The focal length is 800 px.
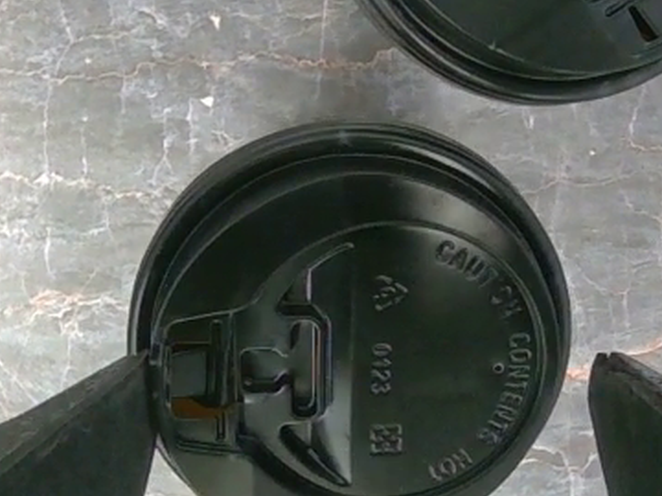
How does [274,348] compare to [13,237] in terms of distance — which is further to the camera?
[13,237]

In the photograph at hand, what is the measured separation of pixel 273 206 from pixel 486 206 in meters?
0.039

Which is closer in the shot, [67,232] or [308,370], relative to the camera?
[308,370]

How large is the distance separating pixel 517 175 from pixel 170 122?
0.115 meters

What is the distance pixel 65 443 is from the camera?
4.14 inches

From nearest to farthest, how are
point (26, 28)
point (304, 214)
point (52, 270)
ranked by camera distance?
point (304, 214) < point (26, 28) < point (52, 270)

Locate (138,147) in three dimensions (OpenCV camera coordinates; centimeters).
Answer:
(-5.9, -3.1, 25.3)

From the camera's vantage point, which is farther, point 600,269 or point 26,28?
point 600,269

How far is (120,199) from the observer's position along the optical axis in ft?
0.842

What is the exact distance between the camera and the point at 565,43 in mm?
137

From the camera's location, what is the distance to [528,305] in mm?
147

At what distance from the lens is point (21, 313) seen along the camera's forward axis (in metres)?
0.264

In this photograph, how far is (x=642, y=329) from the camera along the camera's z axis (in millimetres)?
290

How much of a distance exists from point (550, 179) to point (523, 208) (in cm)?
12.6

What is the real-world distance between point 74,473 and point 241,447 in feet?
0.149

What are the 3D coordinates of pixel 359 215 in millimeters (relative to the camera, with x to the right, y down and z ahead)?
(5, -5, 140)

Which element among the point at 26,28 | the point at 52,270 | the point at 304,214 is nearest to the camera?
the point at 304,214

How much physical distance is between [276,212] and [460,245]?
0.109 feet

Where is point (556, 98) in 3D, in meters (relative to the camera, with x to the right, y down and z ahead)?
(0.042, -0.028, 0.146)

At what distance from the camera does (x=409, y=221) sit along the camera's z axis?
140 millimetres

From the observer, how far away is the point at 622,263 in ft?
0.924

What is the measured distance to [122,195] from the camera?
25.7 cm

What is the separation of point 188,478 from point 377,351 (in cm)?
4.4
